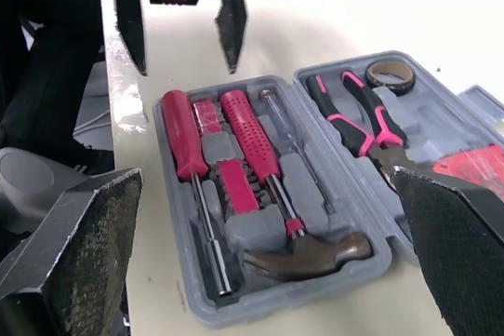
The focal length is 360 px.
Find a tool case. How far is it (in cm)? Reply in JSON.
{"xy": [444, 124], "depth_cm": 28.3}
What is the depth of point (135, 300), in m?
0.212
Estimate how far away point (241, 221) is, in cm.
23.3
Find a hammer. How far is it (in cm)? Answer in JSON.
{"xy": [313, 259], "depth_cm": 21.2}
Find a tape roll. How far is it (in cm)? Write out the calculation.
Location: (391, 73)
Endpoints: (367, 69), (414, 82)
Apparent span = √((414 − 367)² + (82 − 69)²) = 49 px
True span ≈ 4.1 cm
Distance = focal length × true span / apparent span = 360 × 4.1 / 49 = 30.1 cm
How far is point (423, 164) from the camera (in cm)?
25.6
